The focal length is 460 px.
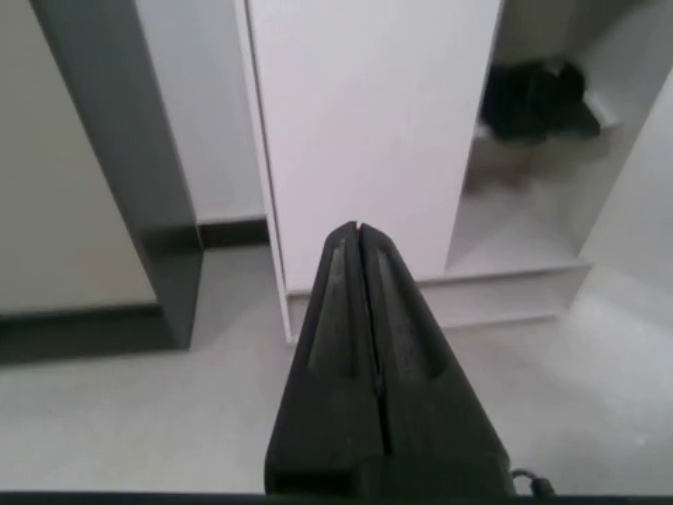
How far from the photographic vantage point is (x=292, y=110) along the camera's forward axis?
1.747 feet

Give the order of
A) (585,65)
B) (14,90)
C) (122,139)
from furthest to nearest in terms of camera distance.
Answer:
(585,65) > (122,139) > (14,90)

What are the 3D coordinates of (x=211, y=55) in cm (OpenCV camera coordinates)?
(-21.0, -32.6, 76.3)

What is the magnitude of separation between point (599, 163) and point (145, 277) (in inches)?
28.11

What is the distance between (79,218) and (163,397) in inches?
13.55

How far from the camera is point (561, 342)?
0.856m

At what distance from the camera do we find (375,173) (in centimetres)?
61.1

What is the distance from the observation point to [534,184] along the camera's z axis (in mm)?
931

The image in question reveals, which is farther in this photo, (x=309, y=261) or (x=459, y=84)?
(x=309, y=261)

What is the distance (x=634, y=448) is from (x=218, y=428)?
0.652 meters

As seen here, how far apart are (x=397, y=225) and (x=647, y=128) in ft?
1.135

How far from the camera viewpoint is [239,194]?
956mm

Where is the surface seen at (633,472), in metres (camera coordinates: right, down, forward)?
(0.441, 0.328, 0.702)

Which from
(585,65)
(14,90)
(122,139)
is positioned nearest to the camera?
(14,90)

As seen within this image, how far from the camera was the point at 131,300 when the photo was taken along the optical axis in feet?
2.355

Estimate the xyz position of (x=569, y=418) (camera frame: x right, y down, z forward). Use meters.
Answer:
(0.378, 0.270, 0.763)

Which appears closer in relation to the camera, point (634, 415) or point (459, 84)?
point (459, 84)

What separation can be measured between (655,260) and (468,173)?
365 millimetres

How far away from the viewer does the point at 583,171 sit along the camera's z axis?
30.56 inches

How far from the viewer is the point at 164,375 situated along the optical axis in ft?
2.641

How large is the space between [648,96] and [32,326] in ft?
3.406

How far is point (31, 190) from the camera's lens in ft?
1.849
